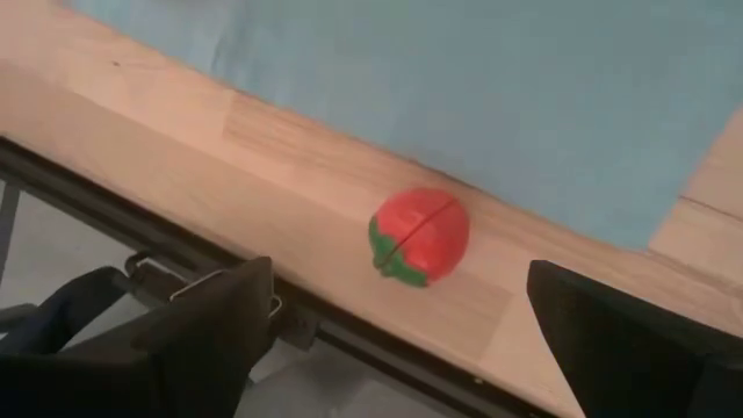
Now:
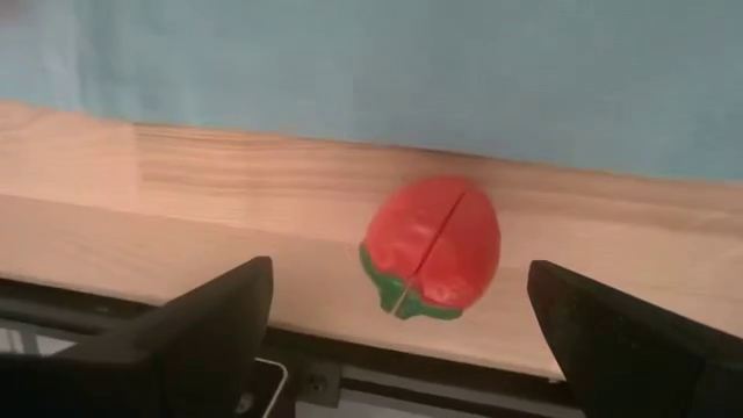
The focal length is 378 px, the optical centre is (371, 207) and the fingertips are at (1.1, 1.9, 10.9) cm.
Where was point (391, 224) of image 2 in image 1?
[397, 207]
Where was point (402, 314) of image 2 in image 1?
[387, 270]
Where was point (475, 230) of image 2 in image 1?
[452, 227]
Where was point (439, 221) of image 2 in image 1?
[430, 212]
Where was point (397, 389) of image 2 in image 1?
[356, 348]
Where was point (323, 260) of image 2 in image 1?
[334, 230]
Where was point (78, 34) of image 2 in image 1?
[228, 23]
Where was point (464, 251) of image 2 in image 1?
[442, 238]
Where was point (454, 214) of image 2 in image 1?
[441, 212]
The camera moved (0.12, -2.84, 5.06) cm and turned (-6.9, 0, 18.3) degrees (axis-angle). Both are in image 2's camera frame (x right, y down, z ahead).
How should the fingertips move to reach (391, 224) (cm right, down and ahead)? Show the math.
Match in image 1: (397, 207)
Lens distortion: small
With the camera's turn undone = (397, 207) rotated by (6.9, 0, -18.3) degrees = (389, 154)
Disparity in y = 154 − 224 = -70 px
Pixels from centre = 154 − 207 = -53 px
Depth = (focal length × move down − pixels from centre × move ahead) ÷ disparity = (378 × (-2.84) − (-53) × 5.06) ÷ (-70) = (-1073.52 − (-268.18)) ÷ (-70) = -805.34 ÷ (-70) = 11.5 cm
Right of the camera = (x − centre x) × depth ÷ focal length = (391 − 371) × 11.5 ÷ 378 = 0.6 cm
Down from the camera = (y − centre y) × depth ÷ focal length = (224 − 207) × 11.5 ÷ 378 = 0.5 cm
Offset = (right, down, depth) − fingertips = (0.6, 0.5, 11.5) − (1.1, 1.9, 10.9) = (-0.5, -1.4, 0.6) cm
Between the fingers? maybe
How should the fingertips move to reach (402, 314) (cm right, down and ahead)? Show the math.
Match in image 1: (387, 270)
Lens distortion: small
With the camera's turn undone = (387, 270) rotated by (6.9, 0, -18.3) degrees = (398, 217)
Disparity in y = 217 − 314 = -97 px
Pixels from centre = 217 − 207 = 10 px
Depth = (focal length × move down − pixels from centre × move ahead) ÷ disparity = (378 × (-2.84) − 10 × 5.06) ÷ (-97) = (-1073.52 − 50.6) ÷ (-97) = -1124.12 ÷ (-97) = 11.6 cm
Right of the camera = (x − centre x) × depth ÷ focal length = (402 − 371) × 11.6 ÷ 378 = 1.0 cm
Down from the camera = (y − centre y) × depth ÷ focal length = (314 − 207) × 11.6 ÷ 378 = 3.3 cm
Offset = (right, down, depth) − fingertips = (1.0, 3.3, 11.6) − (1.1, 1.9, 10.9) = (-0.1, 1.4, 0.7) cm
Between the fingers? maybe
